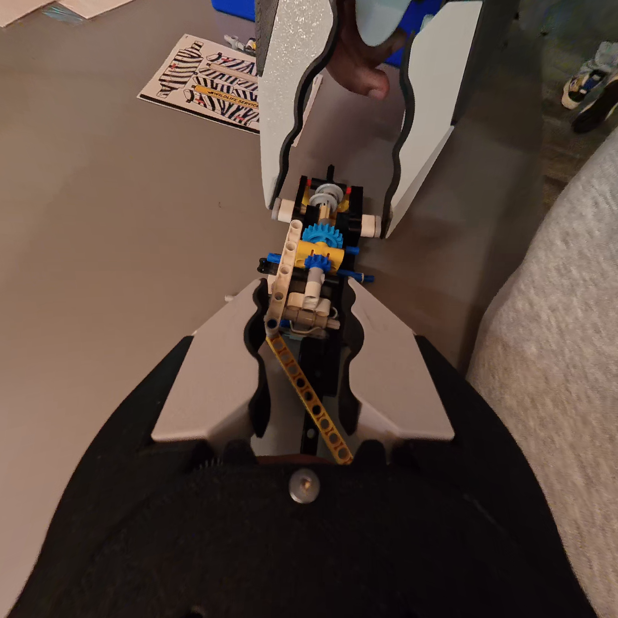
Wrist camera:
How much is the distance from pixel (5,232) to pixel (296,352)? Give it in centimeters.

21.0 cm.

If you measured straight from pixel (252,397) to pixel (87,421) with a ruler, what would you get? Give it in centimeters.

13.3 cm.

In this picture, how far from the camera is pixel (5,232)? Give it in centimeters.

17.3 cm.

What's the depth of pixel (293,310) in this frame? Give it in centimeters.

13.7 cm.

